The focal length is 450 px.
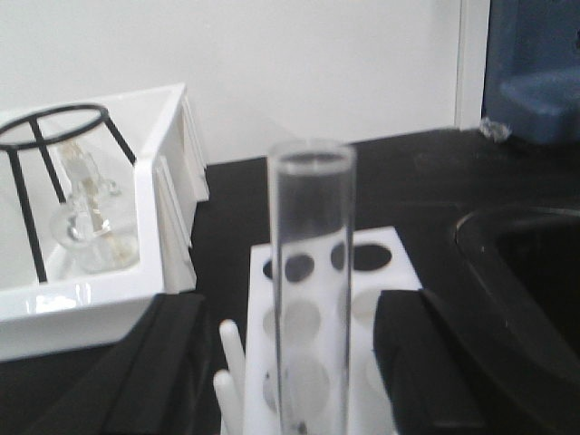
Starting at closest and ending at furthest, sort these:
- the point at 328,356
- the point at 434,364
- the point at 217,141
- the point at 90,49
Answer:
1. the point at 434,364
2. the point at 328,356
3. the point at 90,49
4. the point at 217,141

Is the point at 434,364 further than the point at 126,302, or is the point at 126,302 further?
the point at 126,302

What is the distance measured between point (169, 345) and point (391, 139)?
1.536ft

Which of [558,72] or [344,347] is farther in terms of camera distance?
[558,72]

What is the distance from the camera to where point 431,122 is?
1.722 ft

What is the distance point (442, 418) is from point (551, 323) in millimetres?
242

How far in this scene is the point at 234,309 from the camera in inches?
12.27

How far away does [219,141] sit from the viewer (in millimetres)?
521

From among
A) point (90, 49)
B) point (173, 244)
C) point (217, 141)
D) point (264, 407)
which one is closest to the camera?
point (264, 407)

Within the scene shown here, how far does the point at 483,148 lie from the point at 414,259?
20.2 cm

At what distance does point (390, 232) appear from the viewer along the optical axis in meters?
0.204

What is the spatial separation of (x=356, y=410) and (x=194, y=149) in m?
0.333

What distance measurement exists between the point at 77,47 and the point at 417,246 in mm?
390

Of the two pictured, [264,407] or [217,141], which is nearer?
[264,407]

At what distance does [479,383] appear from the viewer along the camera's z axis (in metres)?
0.073

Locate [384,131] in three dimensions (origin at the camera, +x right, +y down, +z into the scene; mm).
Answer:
(111, -87, 527)

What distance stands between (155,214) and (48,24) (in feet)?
1.014

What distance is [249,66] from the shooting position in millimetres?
480

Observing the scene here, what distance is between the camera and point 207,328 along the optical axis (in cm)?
10.9

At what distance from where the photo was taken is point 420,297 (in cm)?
10.3

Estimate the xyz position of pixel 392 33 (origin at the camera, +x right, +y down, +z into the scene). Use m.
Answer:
(0.107, -0.181, 0.472)

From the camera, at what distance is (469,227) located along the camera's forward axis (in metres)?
0.356

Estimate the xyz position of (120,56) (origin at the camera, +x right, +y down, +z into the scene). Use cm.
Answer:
(-17.8, -15.5, 46.7)
